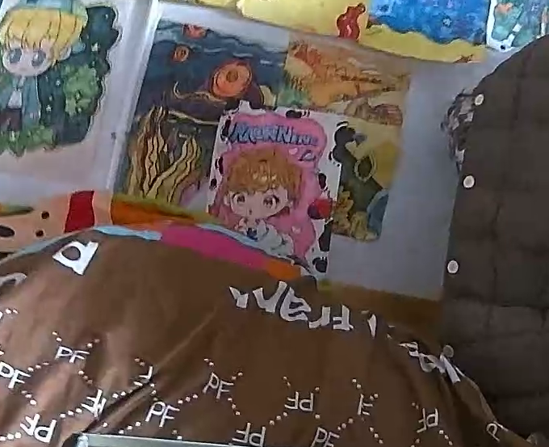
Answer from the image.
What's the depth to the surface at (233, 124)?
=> ~116.9 centimeters.
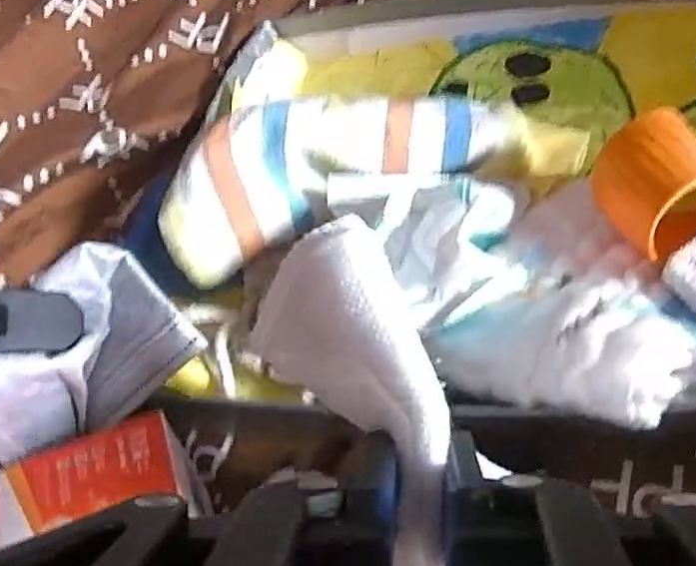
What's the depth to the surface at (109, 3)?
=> ~45.5 centimeters.
